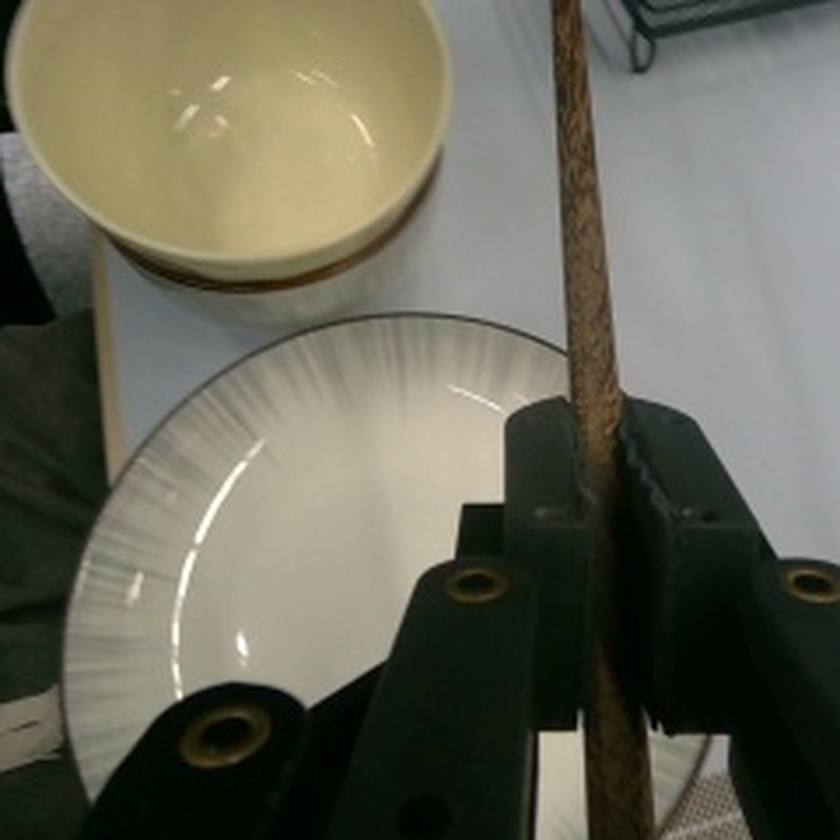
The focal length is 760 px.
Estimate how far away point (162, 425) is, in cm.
22.8
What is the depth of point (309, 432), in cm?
25.0
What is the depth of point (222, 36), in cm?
25.7
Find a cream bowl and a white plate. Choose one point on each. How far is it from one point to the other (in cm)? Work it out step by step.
Cream bowl: pixel (232, 120), depth ≈ 26.7 cm
White plate: pixel (278, 516), depth ≈ 24.4 cm
Gap across the image ≈ 13.9 cm
Depth gap = 26.7 − 24.4 = 2.3 cm
Distance = √(gap across the image² + depth gap²) = √(13.9² + 2.3²) = 14.1 cm
